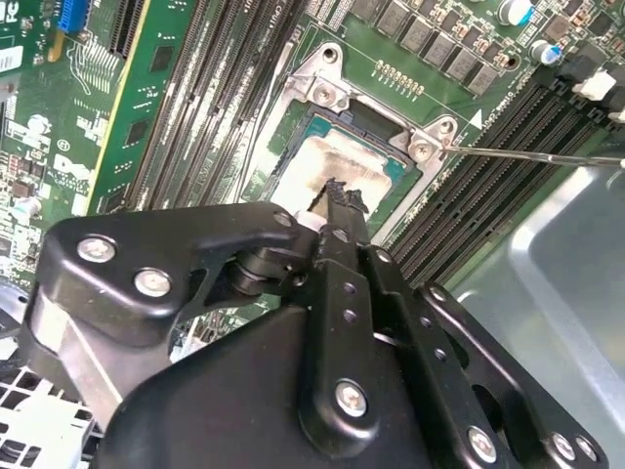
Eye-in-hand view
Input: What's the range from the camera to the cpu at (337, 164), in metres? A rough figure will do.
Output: approximately 0.16 m
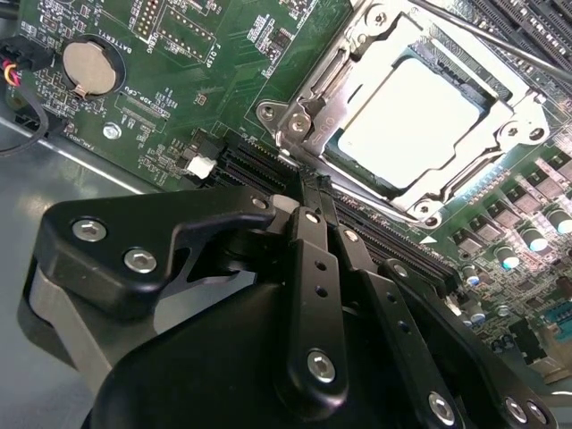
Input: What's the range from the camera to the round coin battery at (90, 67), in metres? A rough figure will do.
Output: approximately 0.13 m
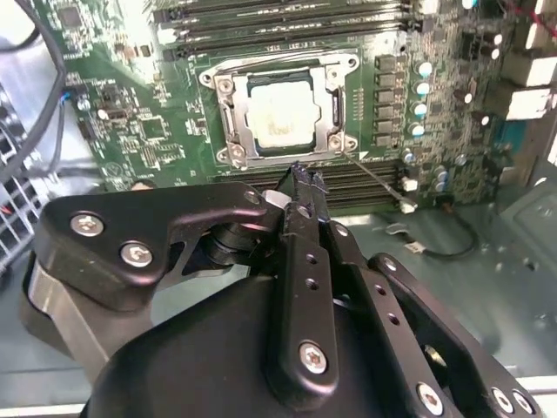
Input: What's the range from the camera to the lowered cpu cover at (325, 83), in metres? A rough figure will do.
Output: approximately 0.22 m
